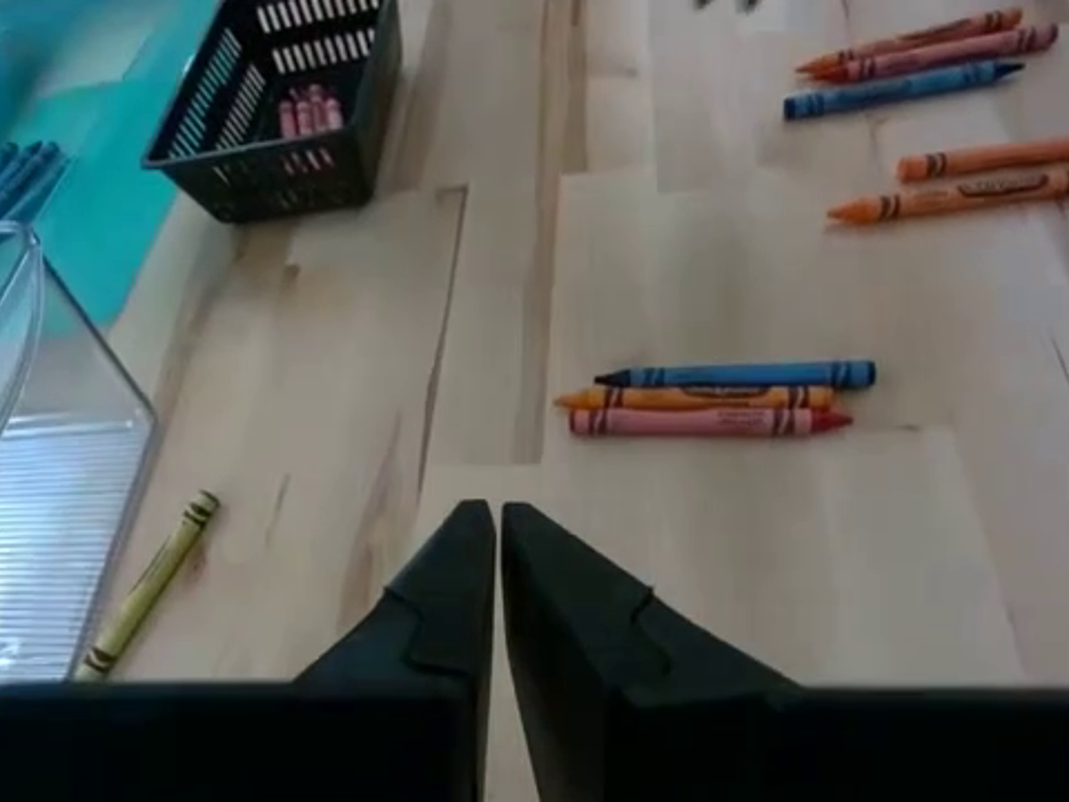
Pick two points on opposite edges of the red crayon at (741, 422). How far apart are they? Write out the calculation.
Physical size ~ 9.1 cm
Opposite edges: (571, 422), (851, 422)
Size in pixels = 851 - 571 = 280 px
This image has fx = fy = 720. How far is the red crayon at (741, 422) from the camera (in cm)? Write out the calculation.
Distance from the camera = focal length * physical size / size in pixels = 720 * 9.1 / 280 = 23.4 cm
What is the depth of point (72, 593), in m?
0.279
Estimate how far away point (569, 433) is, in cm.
26.2
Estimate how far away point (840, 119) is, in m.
0.314
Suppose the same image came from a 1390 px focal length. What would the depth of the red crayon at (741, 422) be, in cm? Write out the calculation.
Distance from the camera = focal length * physical size / size in pixels = 1390 * 9.1 / 280 = 45.2 cm
